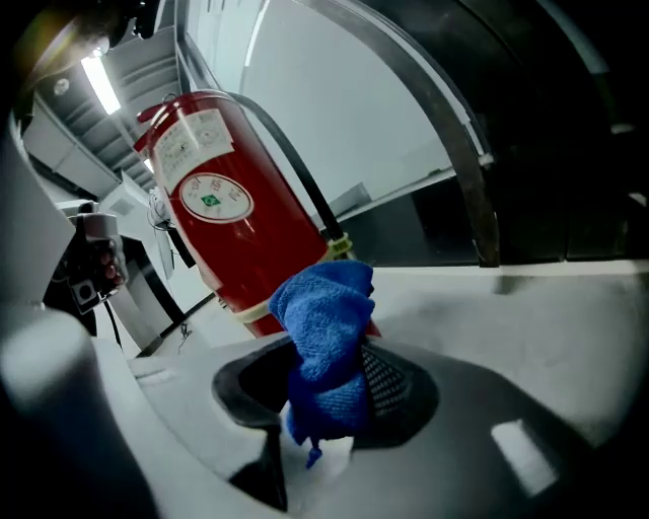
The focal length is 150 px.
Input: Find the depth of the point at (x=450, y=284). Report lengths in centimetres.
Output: 21.9
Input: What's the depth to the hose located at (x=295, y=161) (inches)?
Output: 5.9
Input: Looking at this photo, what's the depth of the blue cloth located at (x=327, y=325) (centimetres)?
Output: 8.2
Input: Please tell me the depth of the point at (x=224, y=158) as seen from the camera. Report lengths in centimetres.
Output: 9.3
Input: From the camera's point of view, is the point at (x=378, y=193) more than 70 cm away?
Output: no
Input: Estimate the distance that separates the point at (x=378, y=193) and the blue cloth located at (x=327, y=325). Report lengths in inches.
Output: 12.4
